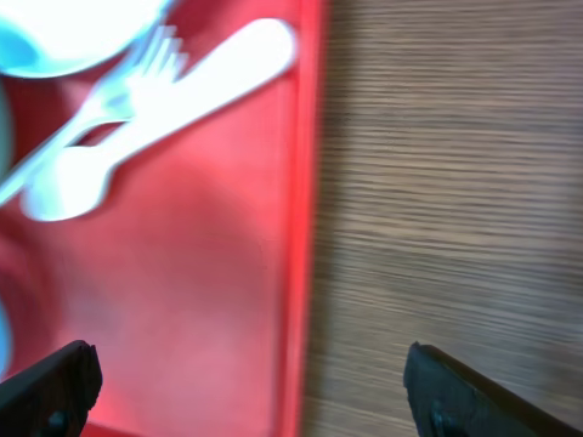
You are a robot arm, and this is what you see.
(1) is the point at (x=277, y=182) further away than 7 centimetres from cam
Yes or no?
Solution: Yes.
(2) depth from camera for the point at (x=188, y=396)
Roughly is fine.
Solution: 22 centimetres.
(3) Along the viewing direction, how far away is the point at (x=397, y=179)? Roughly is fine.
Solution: 17 centimetres.
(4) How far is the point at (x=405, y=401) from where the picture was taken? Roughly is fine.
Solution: 19 centimetres.
